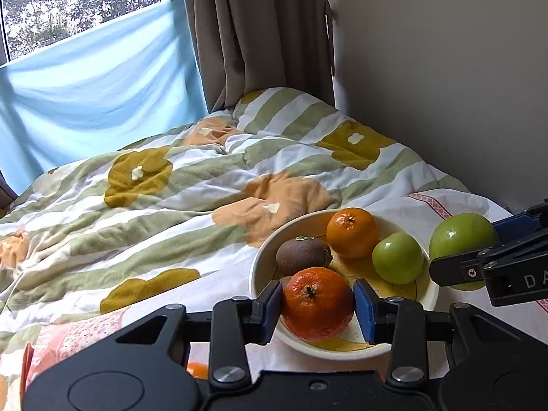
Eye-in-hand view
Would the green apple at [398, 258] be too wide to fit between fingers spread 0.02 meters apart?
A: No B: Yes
B: Yes
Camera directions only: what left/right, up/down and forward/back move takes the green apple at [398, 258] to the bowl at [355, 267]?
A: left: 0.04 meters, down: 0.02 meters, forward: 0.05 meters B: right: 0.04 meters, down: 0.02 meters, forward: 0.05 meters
A: left: 0.04 meters, down: 0.02 meters, forward: 0.05 meters
